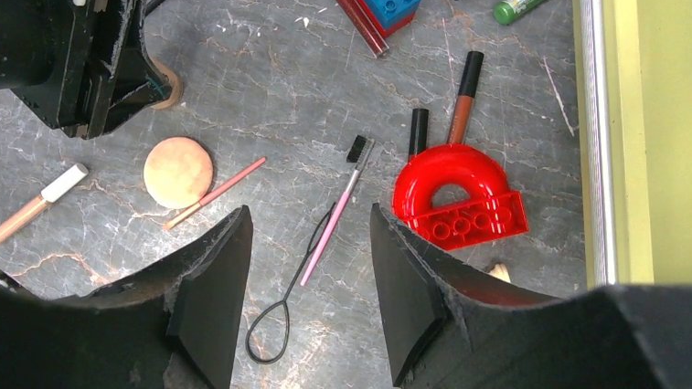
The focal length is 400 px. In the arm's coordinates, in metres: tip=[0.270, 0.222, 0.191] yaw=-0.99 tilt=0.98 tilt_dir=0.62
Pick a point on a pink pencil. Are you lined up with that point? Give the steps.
Pink pencil: pixel (252, 167)
Going straight down, the gripper lands at: (326, 210)
Offset right in the image ≈ -0.061 m
Offset up in the image ≈ 0.036 m
Image right, in the arm's axes = (cos(yaw), sin(yaw)) = (cos(-0.99), sin(-0.99)) = (0.549, -0.836)
Image up, in the arm's axes = (-sin(yaw), cos(yaw)) = (0.836, 0.549)
Move = offset right × image right + offset up × image up = -0.061 × (0.549, -0.836) + 0.036 × (0.836, 0.549) = (-0.003, 0.071) m
Goal = tip + move = (0.270, 0.222) + (-0.003, 0.071) = (0.267, 0.293) m
Distance to move = √((-0.003)² + 0.071²) = 0.071 m
Lined up (within 0.02 m)? 0.071 ≥ 0.02, so no
